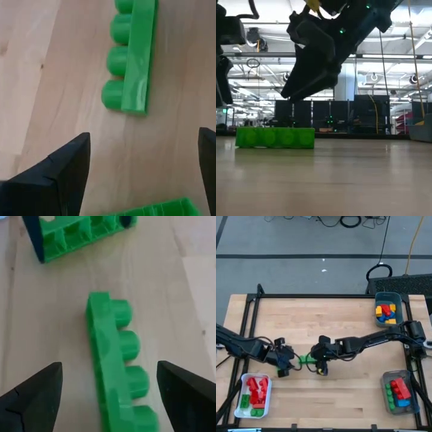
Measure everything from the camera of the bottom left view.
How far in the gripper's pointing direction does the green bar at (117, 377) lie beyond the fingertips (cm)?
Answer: about 3cm
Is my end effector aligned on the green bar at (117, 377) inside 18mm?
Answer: no
